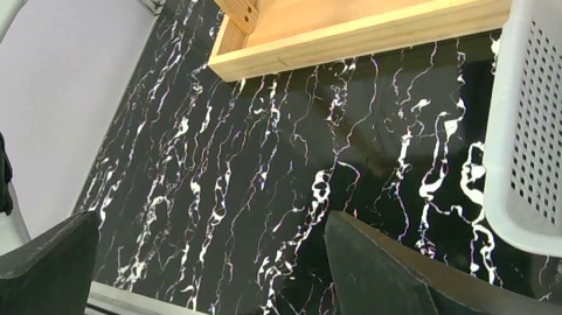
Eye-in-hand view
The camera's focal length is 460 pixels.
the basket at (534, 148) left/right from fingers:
10.2 inches to the right.
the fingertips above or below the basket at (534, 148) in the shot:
Below.
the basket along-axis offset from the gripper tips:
6.3 inches.
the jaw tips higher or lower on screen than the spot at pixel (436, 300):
Higher.
